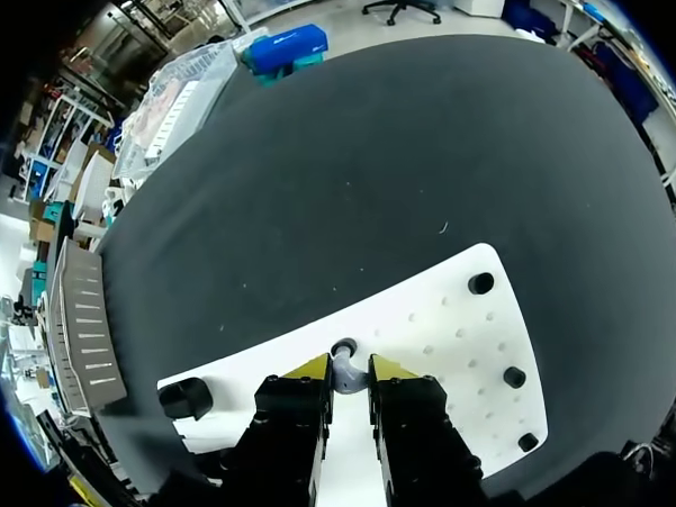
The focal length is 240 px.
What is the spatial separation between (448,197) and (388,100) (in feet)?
0.302

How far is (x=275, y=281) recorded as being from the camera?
0.487 feet

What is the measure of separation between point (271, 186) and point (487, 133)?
163 mm

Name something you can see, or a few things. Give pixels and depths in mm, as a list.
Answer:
- earbud (345, 377): 89 mm

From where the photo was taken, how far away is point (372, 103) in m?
0.156

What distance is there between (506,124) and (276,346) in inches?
9.07

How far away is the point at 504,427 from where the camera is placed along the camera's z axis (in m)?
0.089

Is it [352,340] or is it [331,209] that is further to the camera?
[331,209]

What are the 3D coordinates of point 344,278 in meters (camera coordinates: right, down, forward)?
(0.004, 0.014, 0.138)

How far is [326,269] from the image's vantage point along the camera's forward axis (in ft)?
0.465

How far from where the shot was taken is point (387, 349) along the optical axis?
11.7 cm

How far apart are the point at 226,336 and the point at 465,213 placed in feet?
0.593

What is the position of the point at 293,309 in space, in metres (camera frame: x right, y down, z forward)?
(-0.028, 0.035, 0.142)

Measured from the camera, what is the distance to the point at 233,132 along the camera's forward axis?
0.185m

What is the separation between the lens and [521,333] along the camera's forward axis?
10.0 cm

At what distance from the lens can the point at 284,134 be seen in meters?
0.169

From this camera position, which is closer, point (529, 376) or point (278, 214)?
point (529, 376)

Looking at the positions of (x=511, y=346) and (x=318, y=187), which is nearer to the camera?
(x=511, y=346)
